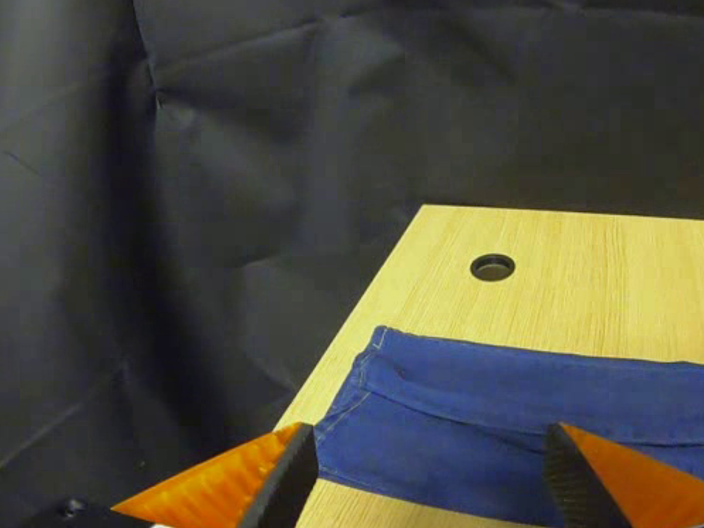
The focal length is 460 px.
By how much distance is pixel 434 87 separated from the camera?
17.96 inches

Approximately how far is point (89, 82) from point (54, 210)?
0.601 feet

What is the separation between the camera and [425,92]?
1.522 ft

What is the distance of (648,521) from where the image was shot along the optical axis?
0.072m

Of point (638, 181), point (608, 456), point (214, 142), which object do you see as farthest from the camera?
point (214, 142)

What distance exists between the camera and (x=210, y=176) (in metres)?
0.611

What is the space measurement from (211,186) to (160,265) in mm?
149

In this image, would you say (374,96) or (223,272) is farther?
(223,272)

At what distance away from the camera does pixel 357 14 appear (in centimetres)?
41.2

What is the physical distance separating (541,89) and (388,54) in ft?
0.559

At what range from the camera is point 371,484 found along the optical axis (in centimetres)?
31.8

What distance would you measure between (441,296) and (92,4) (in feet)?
1.983

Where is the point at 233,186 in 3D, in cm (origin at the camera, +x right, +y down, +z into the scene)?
(-17.1, -12.2, 62.0)

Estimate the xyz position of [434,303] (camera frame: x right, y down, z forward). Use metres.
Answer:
(0.089, 0.050, 0.487)

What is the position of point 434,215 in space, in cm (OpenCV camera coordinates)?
(10.9, -7.3, 59.4)

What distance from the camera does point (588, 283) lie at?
461 mm

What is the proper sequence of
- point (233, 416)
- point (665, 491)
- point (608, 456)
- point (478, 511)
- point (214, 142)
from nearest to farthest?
point (665, 491)
point (608, 456)
point (478, 511)
point (214, 142)
point (233, 416)

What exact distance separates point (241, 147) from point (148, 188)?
0.148 m

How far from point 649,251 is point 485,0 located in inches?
15.22

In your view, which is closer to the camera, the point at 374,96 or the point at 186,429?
the point at 374,96

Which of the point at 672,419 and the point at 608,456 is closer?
the point at 608,456

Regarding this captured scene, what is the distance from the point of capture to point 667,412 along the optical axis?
0.965ft

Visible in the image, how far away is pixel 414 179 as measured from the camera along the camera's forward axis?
570mm
